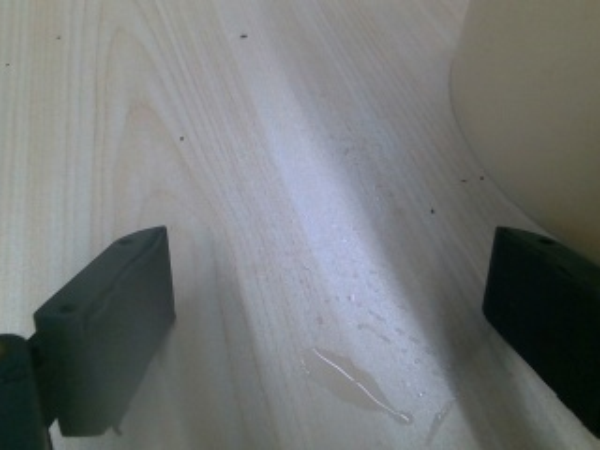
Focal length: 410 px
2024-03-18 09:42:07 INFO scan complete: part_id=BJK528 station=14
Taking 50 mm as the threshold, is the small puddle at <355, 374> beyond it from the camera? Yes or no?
yes
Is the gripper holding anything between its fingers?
No, the gripper isn't holding anything.
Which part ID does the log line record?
The log line records part ID BJK528.
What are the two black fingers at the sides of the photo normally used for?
Gripping and picking up objects.
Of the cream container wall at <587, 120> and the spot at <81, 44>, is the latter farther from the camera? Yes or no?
yes
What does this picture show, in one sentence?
A close view of a pale wood-grain surface with a small wet patch and scattered dark specks, with two black gripper fingers at the sides and a smooth, curved cream object at the upper right.
